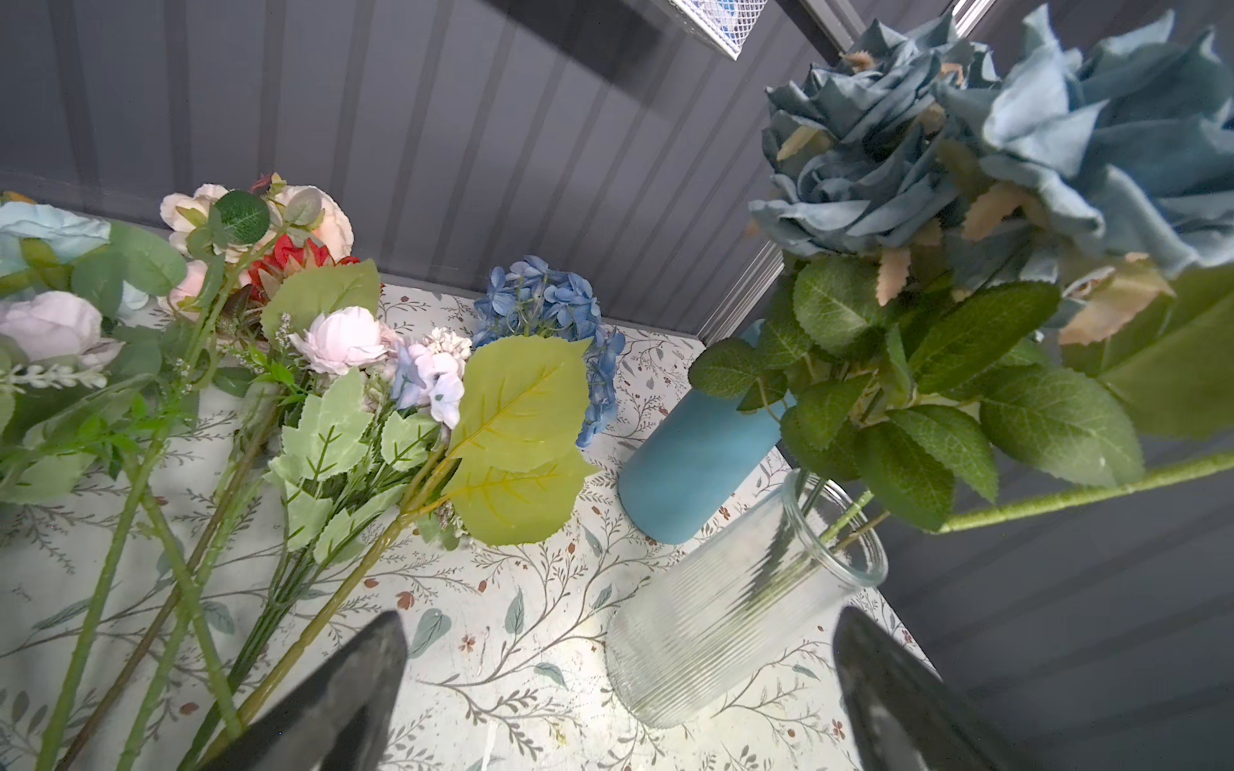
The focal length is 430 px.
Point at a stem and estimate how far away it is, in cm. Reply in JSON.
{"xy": [122, 528], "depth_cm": 21.5}
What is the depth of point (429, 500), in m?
0.290
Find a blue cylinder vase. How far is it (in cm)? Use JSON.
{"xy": [700, 453], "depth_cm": 37.3}
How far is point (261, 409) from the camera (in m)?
0.295
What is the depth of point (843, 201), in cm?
16.8
